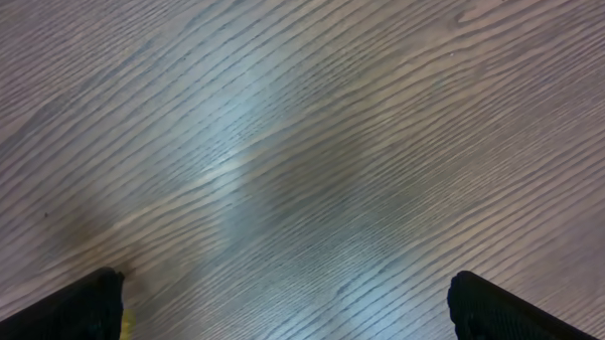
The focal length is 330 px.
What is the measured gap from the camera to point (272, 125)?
0.292 meters

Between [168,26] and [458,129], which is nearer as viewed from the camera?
[168,26]

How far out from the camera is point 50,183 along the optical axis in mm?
282

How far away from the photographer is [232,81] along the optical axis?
284mm

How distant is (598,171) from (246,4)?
37.2 cm

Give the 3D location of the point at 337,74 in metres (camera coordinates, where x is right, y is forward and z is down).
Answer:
(0.031, 0.291, -0.085)

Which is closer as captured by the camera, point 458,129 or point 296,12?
point 296,12

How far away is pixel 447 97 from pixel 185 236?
0.274m

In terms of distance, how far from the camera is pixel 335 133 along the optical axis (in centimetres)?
29.8

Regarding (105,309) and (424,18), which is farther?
(424,18)

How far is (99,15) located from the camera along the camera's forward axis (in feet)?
0.877

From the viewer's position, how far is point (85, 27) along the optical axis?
0.268m

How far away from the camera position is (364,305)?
1.062 feet

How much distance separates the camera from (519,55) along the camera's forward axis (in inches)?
11.95

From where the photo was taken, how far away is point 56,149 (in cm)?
27.9

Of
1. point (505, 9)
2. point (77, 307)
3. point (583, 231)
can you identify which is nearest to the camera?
point (77, 307)

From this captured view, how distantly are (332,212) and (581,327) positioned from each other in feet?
0.962

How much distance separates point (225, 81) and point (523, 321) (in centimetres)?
26.7

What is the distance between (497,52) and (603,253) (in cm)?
23.4

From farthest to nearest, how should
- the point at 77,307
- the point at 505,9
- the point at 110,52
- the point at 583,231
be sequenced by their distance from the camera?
the point at 583,231 → the point at 505,9 → the point at 110,52 → the point at 77,307

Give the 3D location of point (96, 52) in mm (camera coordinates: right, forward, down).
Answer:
(-177, 271, -100)

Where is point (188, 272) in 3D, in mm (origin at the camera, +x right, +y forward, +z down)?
(-107, 304, 96)

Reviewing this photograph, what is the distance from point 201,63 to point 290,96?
0.082 metres
